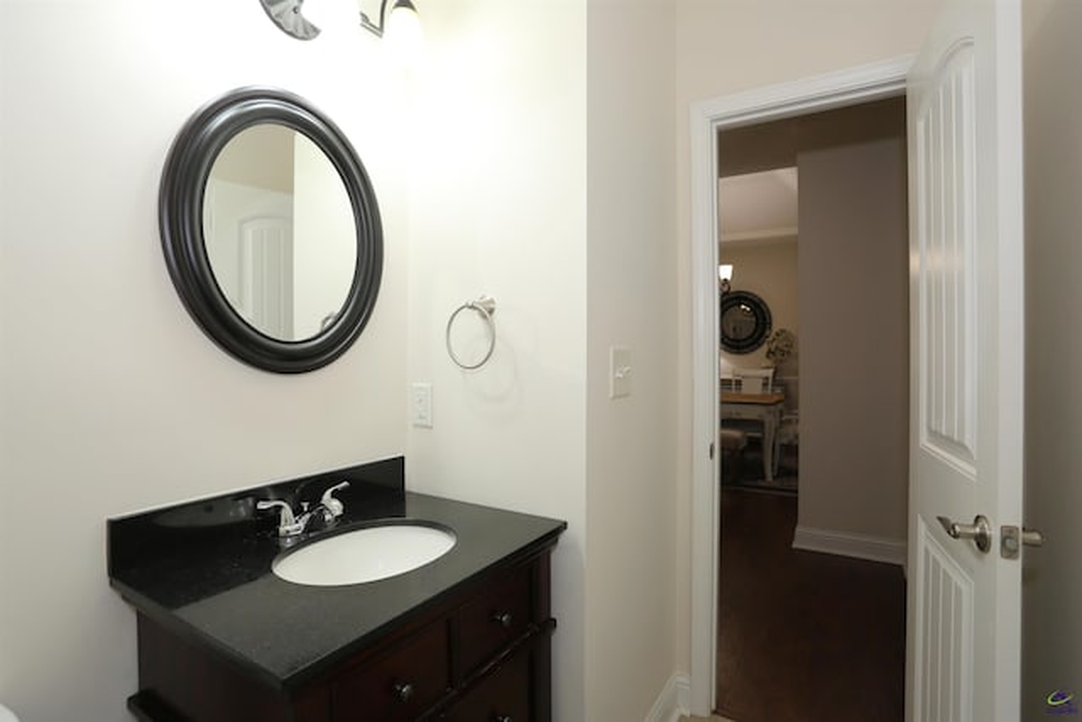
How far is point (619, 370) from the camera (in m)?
1.44
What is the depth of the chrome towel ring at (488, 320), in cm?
141.9
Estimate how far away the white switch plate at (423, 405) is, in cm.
157.2
